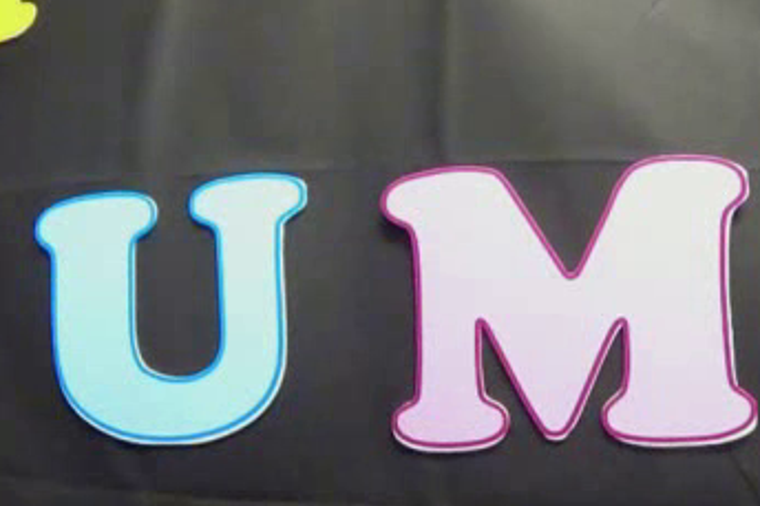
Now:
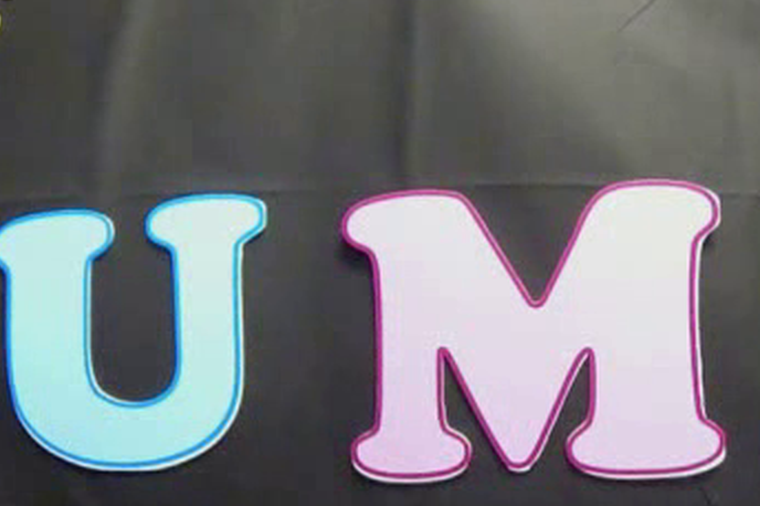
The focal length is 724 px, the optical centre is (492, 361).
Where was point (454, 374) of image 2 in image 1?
[492, 345]
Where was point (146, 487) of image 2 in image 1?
[192, 460]
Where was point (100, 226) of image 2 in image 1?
[144, 207]
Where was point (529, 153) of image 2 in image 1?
[561, 130]
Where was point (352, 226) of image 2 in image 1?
[391, 203]
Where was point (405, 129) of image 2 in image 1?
[440, 108]
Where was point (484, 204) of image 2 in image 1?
[519, 179]
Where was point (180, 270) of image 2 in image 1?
[223, 249]
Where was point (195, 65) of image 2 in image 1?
[233, 51]
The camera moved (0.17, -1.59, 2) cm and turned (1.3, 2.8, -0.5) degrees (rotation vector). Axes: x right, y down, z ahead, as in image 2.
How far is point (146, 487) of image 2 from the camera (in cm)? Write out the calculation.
In image 1: (192, 460)
Lens distortion: too large to triangulate
Estimated depth: about 71.2 cm
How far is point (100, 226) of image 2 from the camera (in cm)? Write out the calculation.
In image 1: (144, 207)
Lens distortion: too large to triangulate
Estimated depth: about 71.3 cm
